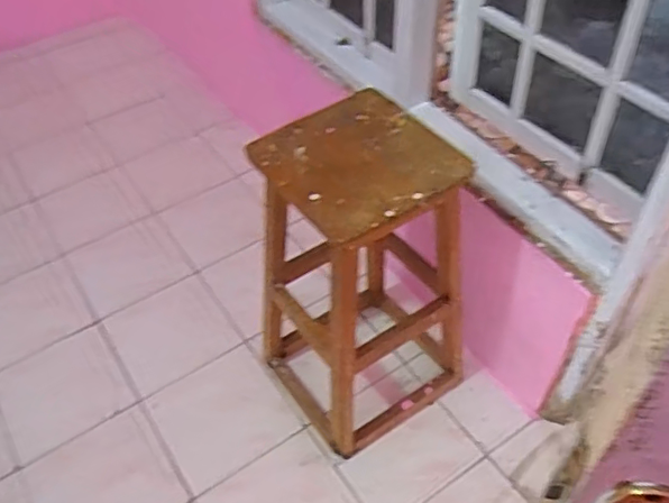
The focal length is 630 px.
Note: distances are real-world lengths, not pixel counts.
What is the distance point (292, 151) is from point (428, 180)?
23.4 cm

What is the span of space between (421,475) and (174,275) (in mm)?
944

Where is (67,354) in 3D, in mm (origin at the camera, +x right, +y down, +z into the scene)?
(-681, 263, 1622)

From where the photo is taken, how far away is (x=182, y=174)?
7.212 feet

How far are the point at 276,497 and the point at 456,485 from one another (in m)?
0.417

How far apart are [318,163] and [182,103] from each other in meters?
1.319

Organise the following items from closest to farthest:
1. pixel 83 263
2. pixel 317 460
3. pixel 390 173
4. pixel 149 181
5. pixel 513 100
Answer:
pixel 390 173 < pixel 513 100 < pixel 317 460 < pixel 83 263 < pixel 149 181

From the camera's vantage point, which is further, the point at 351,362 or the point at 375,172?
the point at 351,362

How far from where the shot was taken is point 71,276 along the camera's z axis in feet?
6.077

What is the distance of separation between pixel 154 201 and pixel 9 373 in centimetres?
76.7

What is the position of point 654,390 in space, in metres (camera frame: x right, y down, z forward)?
(0.157, 0.068, 0.310)

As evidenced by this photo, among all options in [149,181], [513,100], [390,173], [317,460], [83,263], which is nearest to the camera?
[390,173]

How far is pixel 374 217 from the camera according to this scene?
100.4 cm

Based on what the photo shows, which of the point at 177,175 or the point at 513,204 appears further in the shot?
the point at 177,175

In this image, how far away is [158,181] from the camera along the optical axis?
7.113ft

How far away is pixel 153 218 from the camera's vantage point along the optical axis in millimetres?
1939

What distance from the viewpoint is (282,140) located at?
3.578 feet

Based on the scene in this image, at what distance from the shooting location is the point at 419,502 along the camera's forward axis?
1.405 m

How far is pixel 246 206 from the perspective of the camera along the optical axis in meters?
2.030

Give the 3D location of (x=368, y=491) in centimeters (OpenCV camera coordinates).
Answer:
(7.6, 53.4, 141.5)

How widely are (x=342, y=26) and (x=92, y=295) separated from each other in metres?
1.031

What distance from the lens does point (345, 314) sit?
111.6 centimetres

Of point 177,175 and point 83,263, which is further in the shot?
point 177,175
